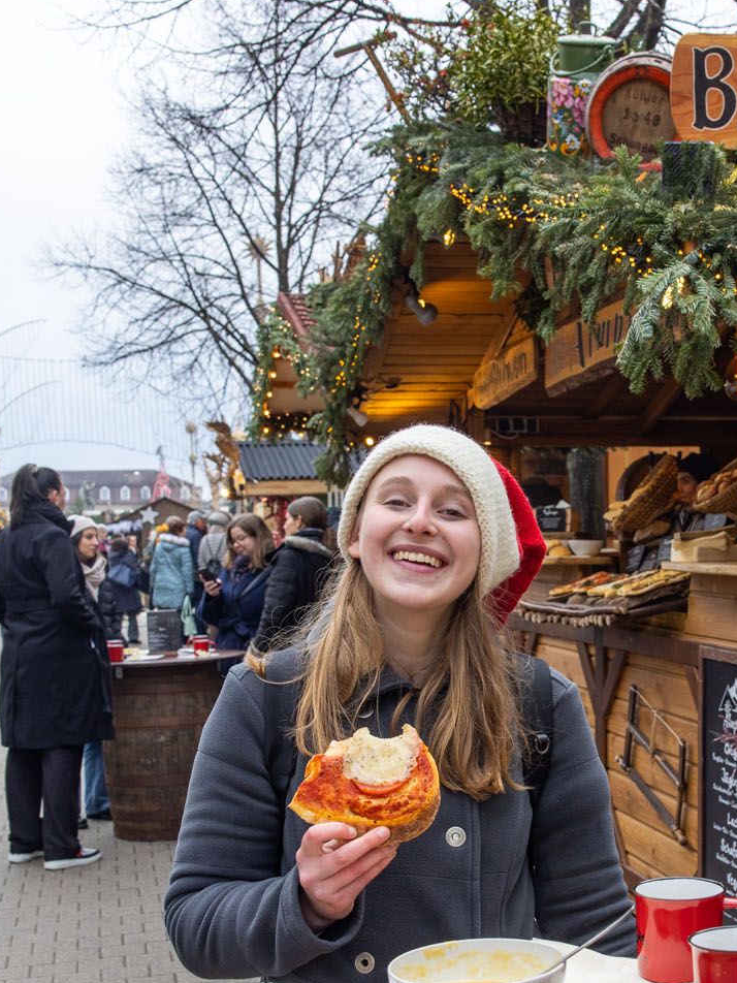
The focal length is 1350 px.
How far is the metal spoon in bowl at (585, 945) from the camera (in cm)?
193.6
